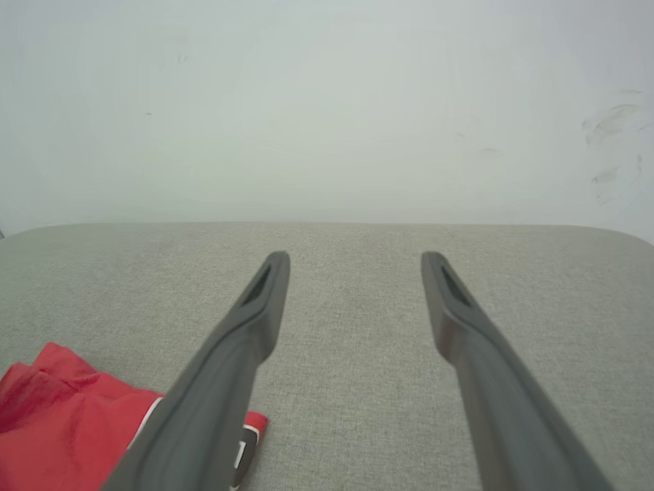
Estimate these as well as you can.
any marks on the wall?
Yes, there are some faint dark smudges, mostly on the right side.

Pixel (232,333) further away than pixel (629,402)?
No.

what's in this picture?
Two grey gripper fingers reach over a grey fabric-like surface with a crumpled red cloth item at the lower left and a pale wall behind.

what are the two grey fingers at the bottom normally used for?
They're used for gripping and picking up objects.

